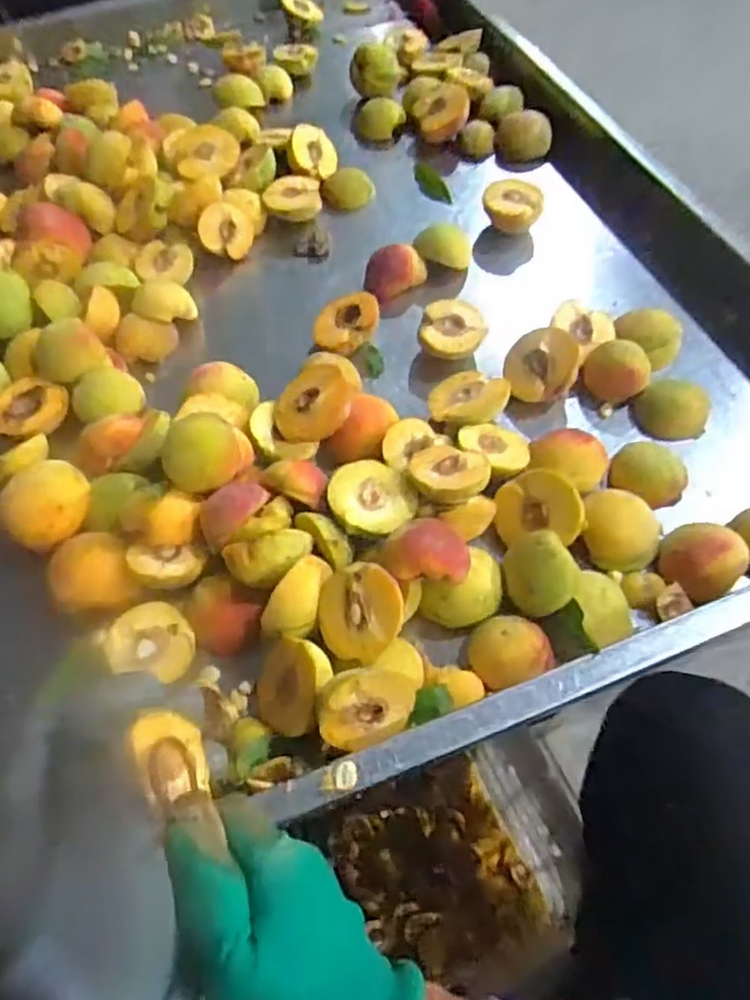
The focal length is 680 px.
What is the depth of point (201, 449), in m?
0.482
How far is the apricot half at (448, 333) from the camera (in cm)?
62.9
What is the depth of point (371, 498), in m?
0.490
